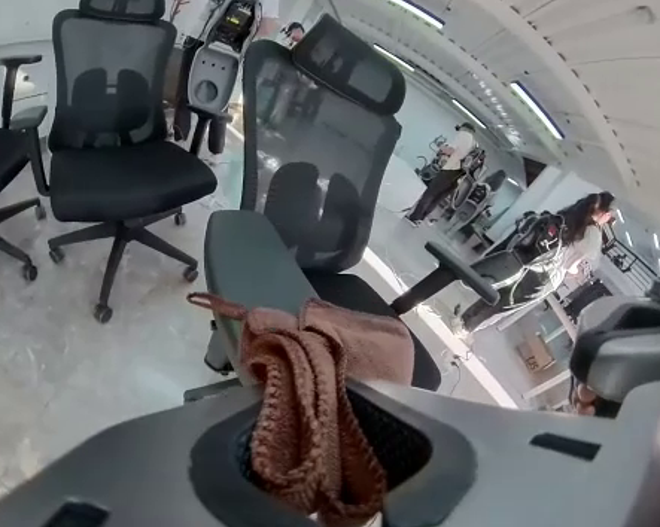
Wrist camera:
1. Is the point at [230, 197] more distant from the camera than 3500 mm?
no
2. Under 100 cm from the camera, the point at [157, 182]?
yes
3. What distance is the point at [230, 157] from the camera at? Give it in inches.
roughly 73.9 in
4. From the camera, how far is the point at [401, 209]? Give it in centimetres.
roughly 324.6 cm
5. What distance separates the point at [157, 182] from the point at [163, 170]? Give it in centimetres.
roughly 9.4 cm
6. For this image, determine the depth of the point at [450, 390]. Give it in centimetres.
roughly 125.2 cm
